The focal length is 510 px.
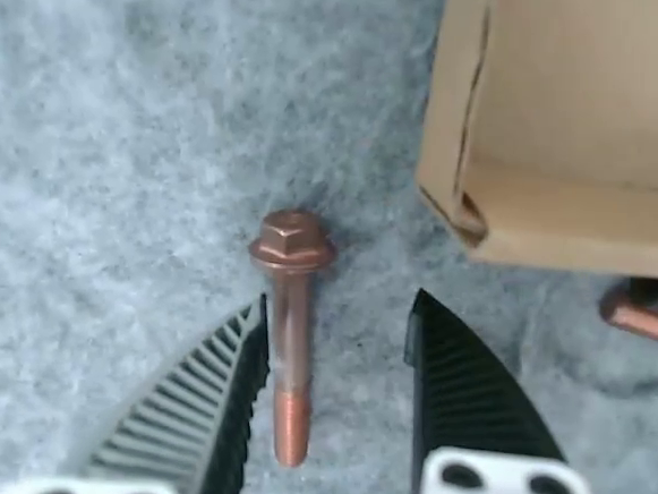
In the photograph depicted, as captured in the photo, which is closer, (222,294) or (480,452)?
(480,452)

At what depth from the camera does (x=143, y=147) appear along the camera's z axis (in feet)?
0.419

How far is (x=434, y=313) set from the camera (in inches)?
4.71

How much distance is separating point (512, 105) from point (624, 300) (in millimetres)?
61

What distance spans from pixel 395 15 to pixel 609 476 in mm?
156

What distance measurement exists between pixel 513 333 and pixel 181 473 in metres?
0.105

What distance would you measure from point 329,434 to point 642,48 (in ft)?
0.437

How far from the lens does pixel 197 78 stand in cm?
12.4

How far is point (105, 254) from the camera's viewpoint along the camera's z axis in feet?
0.437

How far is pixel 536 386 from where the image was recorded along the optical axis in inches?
6.13

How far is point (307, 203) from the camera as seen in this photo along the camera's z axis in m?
0.134

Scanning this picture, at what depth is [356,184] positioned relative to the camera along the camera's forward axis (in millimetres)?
134

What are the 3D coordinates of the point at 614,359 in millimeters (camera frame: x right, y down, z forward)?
(84, 33, 153)

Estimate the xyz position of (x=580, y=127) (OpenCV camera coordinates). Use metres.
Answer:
(0.063, -0.030, 0.132)

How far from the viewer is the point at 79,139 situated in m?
0.123

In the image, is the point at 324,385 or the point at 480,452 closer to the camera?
the point at 480,452

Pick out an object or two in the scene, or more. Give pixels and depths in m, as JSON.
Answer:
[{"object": "copper bolt", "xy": [290, 334], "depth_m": 0.129}]
